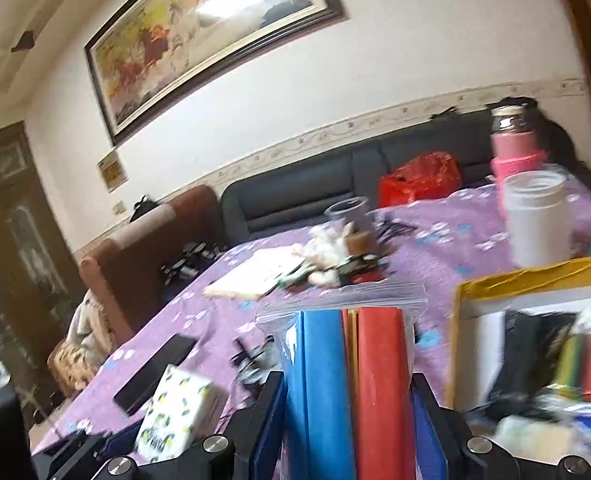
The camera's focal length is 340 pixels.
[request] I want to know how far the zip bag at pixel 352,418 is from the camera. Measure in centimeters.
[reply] 8.8 cm
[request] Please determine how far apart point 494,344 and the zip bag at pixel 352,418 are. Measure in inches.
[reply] 9.3 in
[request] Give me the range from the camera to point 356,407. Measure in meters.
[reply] 0.090 m
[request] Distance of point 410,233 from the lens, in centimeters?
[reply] 56.3 cm
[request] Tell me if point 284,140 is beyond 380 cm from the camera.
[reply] nope
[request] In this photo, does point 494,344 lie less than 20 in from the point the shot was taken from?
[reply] yep
